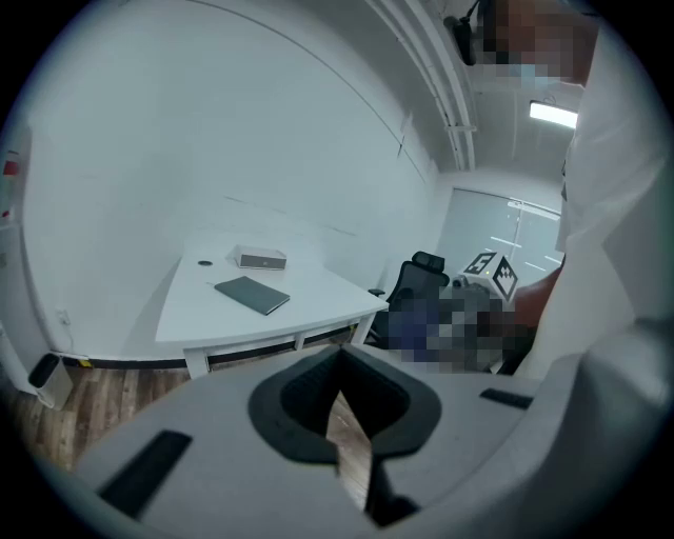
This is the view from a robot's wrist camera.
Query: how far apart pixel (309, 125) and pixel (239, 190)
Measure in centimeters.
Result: around 55.8 cm
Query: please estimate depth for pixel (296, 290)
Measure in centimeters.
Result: around 64.9 cm
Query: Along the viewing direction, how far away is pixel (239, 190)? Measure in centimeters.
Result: around 66.3 cm
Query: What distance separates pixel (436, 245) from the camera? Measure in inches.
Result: around 89.8 in
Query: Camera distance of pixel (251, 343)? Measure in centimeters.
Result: around 33.0 cm
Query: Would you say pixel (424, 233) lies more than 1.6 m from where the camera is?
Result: yes
